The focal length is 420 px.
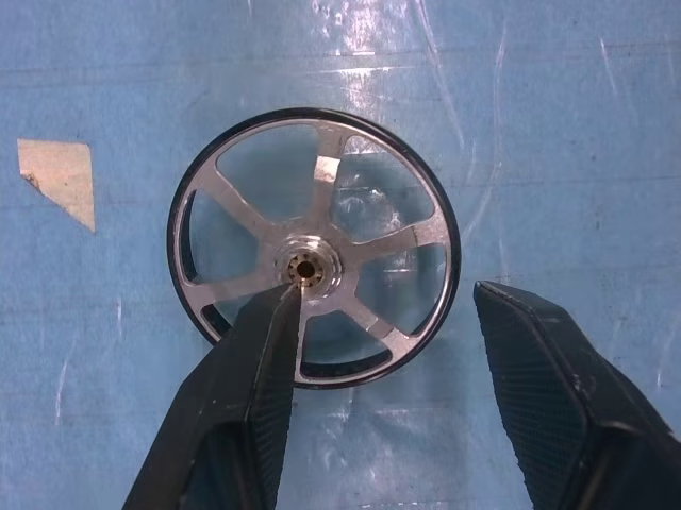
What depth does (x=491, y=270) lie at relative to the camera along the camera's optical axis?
0.468ft

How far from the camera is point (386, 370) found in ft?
0.41

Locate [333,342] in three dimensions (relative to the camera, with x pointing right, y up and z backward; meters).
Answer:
(-0.002, -0.029, -0.143)

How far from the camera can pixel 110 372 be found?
0.15m

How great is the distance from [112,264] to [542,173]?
15.0 centimetres

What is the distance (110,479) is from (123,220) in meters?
0.10

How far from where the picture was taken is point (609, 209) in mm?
141

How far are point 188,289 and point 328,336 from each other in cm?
4.9

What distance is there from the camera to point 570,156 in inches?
5.50

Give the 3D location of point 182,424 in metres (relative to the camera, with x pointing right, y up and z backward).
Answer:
(-0.023, -0.025, -0.061)

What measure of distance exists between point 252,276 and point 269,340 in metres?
0.05

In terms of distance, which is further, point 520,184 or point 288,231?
point 520,184

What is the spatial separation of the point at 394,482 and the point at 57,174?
16.0 cm

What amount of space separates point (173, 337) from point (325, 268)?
0.07m

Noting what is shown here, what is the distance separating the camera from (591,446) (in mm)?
60

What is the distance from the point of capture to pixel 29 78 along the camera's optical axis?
0.14m

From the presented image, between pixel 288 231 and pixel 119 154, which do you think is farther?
pixel 119 154

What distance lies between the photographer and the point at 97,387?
0.487 feet

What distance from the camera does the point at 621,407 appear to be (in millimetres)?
61

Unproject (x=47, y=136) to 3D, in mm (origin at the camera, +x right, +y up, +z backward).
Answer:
(-99, 41, -139)
